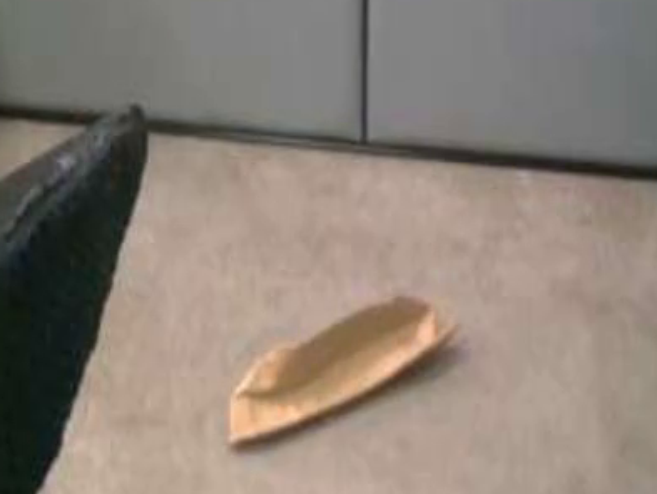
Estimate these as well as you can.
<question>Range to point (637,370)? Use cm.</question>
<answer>Approx. 79.8 centimeters.</answer>
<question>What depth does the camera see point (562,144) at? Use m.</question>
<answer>Approx. 1.052 meters.</answer>
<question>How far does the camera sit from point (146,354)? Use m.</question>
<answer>Approx. 0.830 meters.</answer>
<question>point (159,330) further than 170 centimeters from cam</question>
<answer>No.</answer>
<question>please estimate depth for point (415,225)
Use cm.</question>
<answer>Approx. 98.7 centimeters.</answer>
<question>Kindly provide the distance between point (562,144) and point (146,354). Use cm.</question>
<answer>Approx. 56.0 centimeters.</answer>
